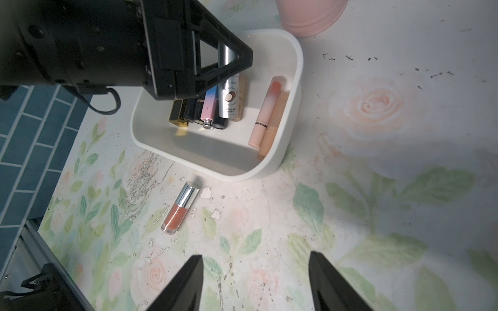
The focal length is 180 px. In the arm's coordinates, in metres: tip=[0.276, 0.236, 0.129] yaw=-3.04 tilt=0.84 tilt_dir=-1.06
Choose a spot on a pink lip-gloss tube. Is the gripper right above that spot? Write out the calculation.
Pink lip-gloss tube: pixel (277, 83)
Spot straight below the gripper: (296, 238)
Gap right in the picture ≈ -0.008 m
Gap up in the picture ≈ 0.187 m
Picture right, in the arm's axes = (cos(yaw), sin(yaw)) = (cos(-3.04), sin(-3.04)) = (-0.995, -0.101)
Picture up, in the arm's axes = (-sin(yaw), cos(yaw)) = (0.101, -0.995)
Move = gap right * picture right + gap up * picture up = -0.008 * (-0.995, -0.101) + 0.187 * (0.101, -0.995) = (0.027, -0.185) m
Goal = tip + move = (0.276, 0.236) + (0.027, -0.185) = (0.303, 0.051) m
Distance to move = sqrt(0.027^2 + (-0.185)^2) = 0.187 m
Lined up (within 0.02 m)? 0.187 >= 0.02, so no
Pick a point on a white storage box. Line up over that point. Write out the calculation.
White storage box: pixel (215, 151)
Spot straight below the gripper: (296, 238)
Gap right in the picture ≈ -0.116 m
Gap up in the picture ≈ 0.113 m
Picture right, in the arm's axes = (cos(yaw), sin(yaw)) = (cos(-3.04), sin(-3.04)) = (-0.995, -0.101)
Picture up, in the arm's axes = (-sin(yaw), cos(yaw)) = (0.101, -0.995)
Move = gap right * picture right + gap up * picture up = -0.116 * (-0.995, -0.101) + 0.113 * (0.101, -0.995) = (0.127, -0.101) m
Goal = tip + move = (0.276, 0.236) + (0.127, -0.101) = (0.403, 0.135) m
Distance to move = sqrt(0.127^2 + (-0.101)^2) = 0.162 m
Lined up before the move (within 0.02 m)? 0.162 >= 0.02, so no
